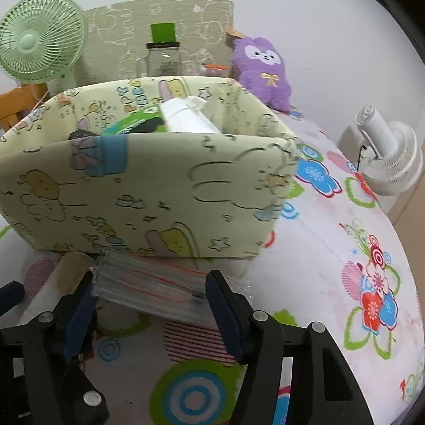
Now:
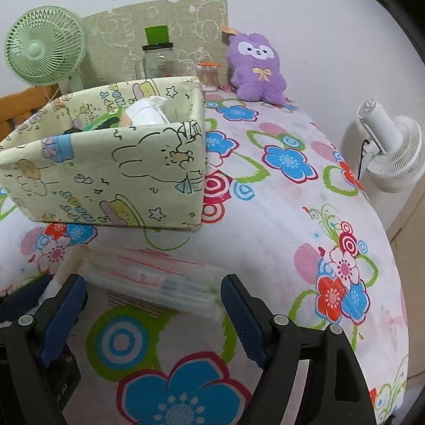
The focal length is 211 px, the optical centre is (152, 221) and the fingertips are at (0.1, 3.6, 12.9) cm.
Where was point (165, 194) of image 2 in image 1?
[238, 223]
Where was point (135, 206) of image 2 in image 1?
[195, 236]
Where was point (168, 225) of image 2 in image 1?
[225, 255]
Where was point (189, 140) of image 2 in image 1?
[291, 162]
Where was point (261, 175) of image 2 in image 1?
[297, 191]
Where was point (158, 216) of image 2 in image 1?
[220, 246]
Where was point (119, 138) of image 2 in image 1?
[210, 149]
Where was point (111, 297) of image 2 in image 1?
[172, 350]
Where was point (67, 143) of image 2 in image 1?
[120, 148]
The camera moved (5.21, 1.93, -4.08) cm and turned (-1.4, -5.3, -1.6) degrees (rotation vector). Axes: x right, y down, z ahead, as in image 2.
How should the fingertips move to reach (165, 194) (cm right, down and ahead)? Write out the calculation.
Same point in image 1: (238, 223)
Lens distortion: small
With the camera's turn undone = (238, 223) rotated by (1.4, 5.3, 1.6) degrees = (262, 221)
Shift in x = 262 - 165 = 97 px
Pixels from centre = 262 - 152 = 110 px
Depth = (focal length × move right - pixels from centre × move ahead) / shift = (211 × 5.21 - 110 × (-4.08)) / 97 = (1099.31 - (-448.8)) / 97 = 1548.11 / 97 = 16.0 cm
Right of the camera = (x - centre x) × depth / focal length = (165 - 152) × 16.0 / 211 = 1.0 cm
Down from the camera = (y - centre y) × depth / focal length = (194 - 221) × 16.0 / 211 = -2.0 cm
From the fingertips = (right, down, depth) - fingertips = (1.0, -2.0, 16.0) - (0.1, 3.6, 12.9) = (0.9, -5.6, 3.1) cm
Is that point where the fingertips would close? no
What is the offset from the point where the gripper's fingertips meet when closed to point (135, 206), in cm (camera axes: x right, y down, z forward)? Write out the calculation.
Same point in image 1: (195, 236)
Lens distortion: small
With the camera's turn undone = (195, 236) rotated by (1.4, 5.3, 1.6) degrees = (215, 233)
Shift in x = 215 - 135 = 80 px
Pixels from centre = 215 - 152 = 63 px
Depth = (focal length × move right - pixels from centre × move ahead) / shift = (211 × 5.21 - 63 × (-4.08)) / 80 = (1099.31 - (-257.04)) / 80 = 1356.35 / 80 = 17.0 cm
Right of the camera = (x - centre x) × depth / focal length = (135 - 152) × 17.0 / 211 = -1.4 cm
Down from the camera = (y - centre y) × depth / focal length = (206 - 221) × 17.0 / 211 = -1.2 cm
From the fingertips = (right, down, depth) - fingertips = (-1.4, -1.2, 17.0) - (0.1, 3.6, 12.9) = (-1.5, -4.8, 4.1) cm
Is that point where the fingertips would close? no
